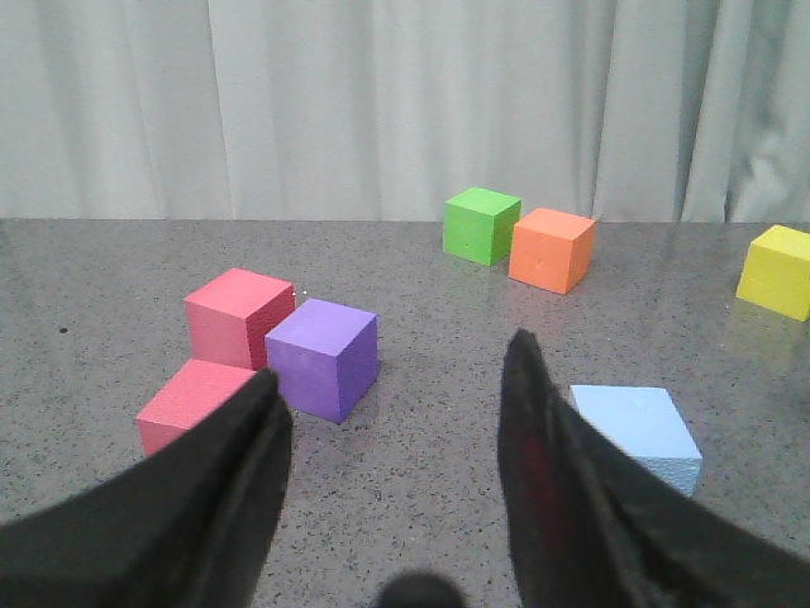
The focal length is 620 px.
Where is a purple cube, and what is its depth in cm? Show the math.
Pixel: (322, 348)
Edges: (306, 412), (334, 304)
Apparent span = √((334 − 306)² + (412 − 304)²) = 112 px
Real span ≈ 8.3 cm
Distance = focal length × real span / apparent span = 620 × 8.3 / 112 = 45.9 cm
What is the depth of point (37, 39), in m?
0.701
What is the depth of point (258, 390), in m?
0.102
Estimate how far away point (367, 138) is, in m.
0.738
